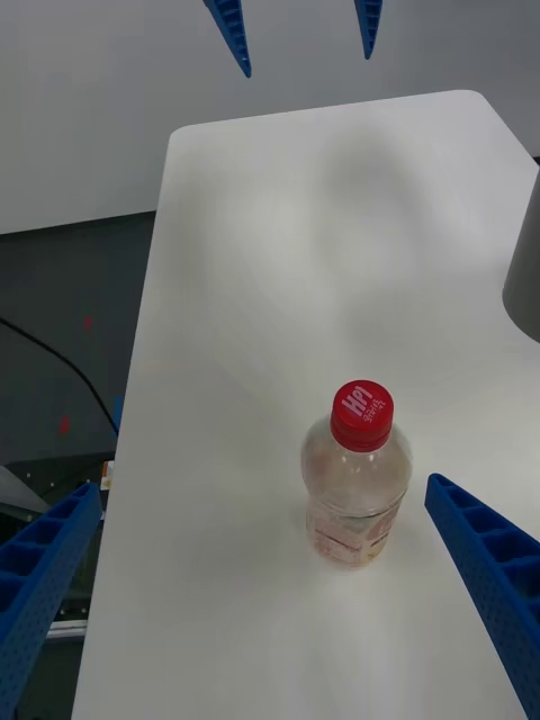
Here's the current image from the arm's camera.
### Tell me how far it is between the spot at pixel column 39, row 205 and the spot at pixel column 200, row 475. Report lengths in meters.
Approximately 1.892 m.

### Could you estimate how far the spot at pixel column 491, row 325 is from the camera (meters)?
Approximately 0.504 m.

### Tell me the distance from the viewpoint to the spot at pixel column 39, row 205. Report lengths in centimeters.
Approximately 188.5 cm.

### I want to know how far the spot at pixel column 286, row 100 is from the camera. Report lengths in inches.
Approximately 65.4 in.

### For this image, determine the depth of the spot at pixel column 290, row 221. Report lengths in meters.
Approximately 0.657 m.

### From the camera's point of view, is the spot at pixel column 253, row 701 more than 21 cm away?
Yes.

